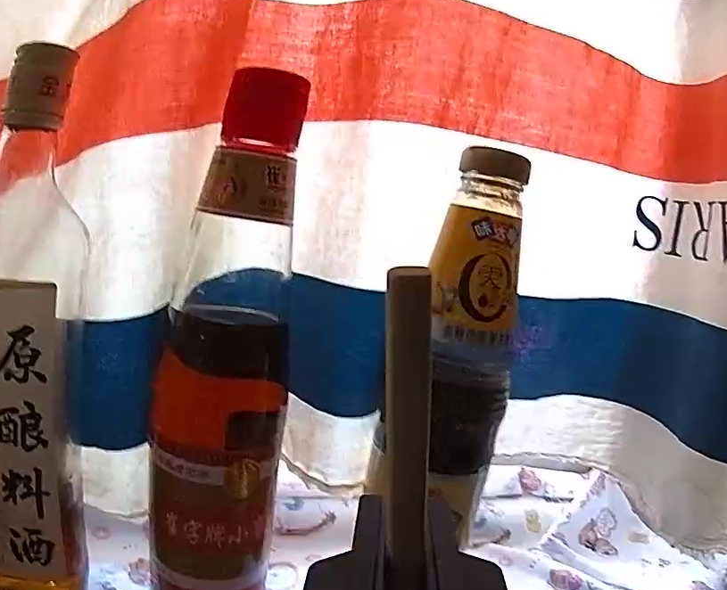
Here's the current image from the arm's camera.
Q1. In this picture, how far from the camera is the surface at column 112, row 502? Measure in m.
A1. 0.246 m, roughly.

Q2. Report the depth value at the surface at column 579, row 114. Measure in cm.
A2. 26.4 cm or so.

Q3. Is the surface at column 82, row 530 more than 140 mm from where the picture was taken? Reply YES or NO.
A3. YES

